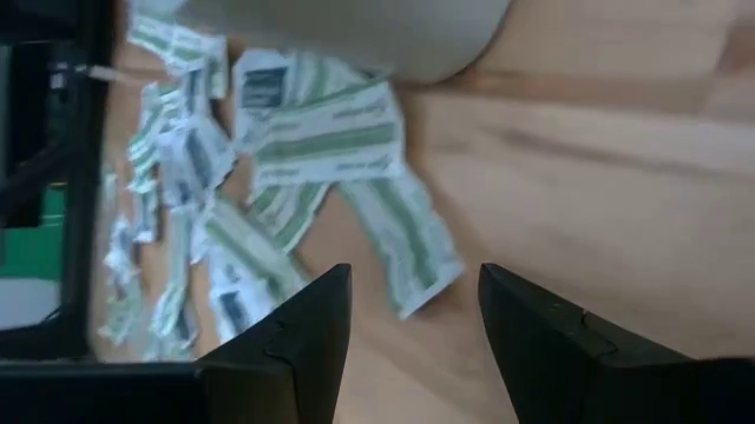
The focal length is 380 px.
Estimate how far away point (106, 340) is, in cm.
39.7
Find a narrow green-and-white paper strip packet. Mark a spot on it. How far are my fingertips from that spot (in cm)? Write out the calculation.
Where the fingertips would meet: pixel (421, 276), depth ~ 10.9 cm
Narrow green-and-white paper strip packet: pixel (392, 204), depth ~ 13.4 cm
Ahead = object depth - fingertip depth = 13.4 - 10.9 = 2.5 cm
Right of the fingertips ~ -0.8 cm
Down from the fingertips ~ -2.1 cm
Total distance = sqrt(ahead**2 + right**2 + down**2) = sqrt(2.5**2 + (-0.8)**2 + (-2.1)**2) = 3.4 cm
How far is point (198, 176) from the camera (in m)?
0.239
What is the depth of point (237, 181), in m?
0.212
